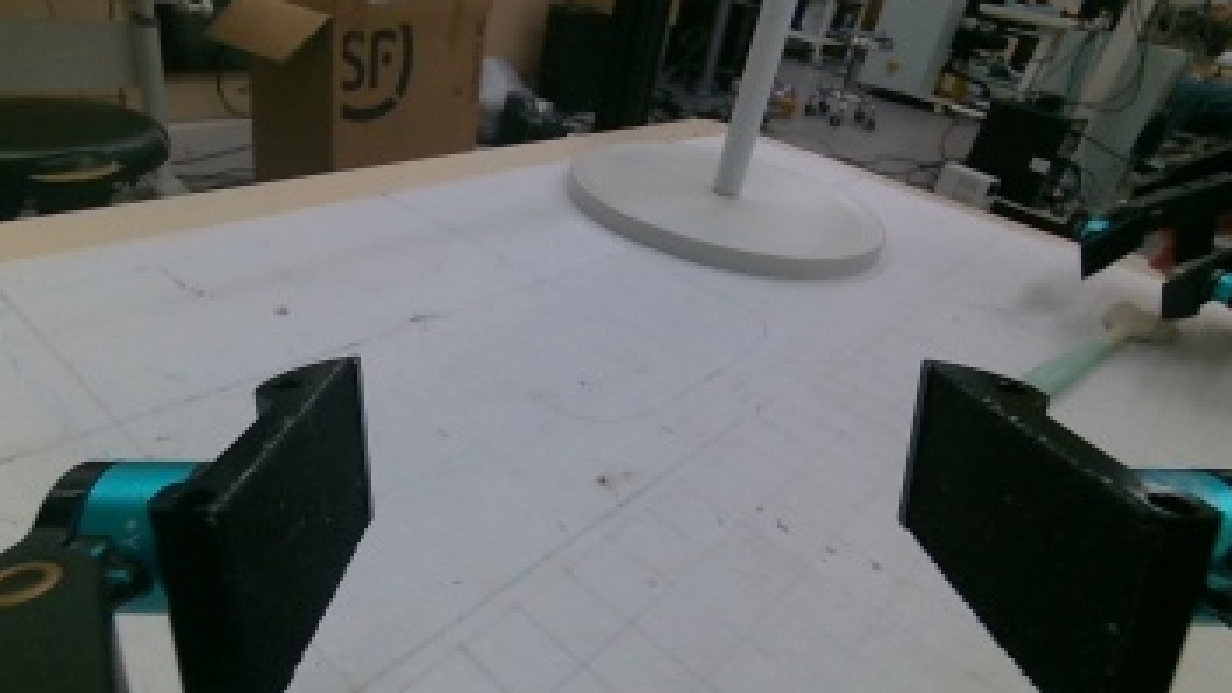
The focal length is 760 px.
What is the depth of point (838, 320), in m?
0.394
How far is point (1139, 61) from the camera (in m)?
2.923
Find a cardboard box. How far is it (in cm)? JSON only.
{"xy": [365, 47], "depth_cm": 169.4}
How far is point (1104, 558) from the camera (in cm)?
6.8
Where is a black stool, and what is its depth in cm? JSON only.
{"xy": [47, 152], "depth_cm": 95.0}
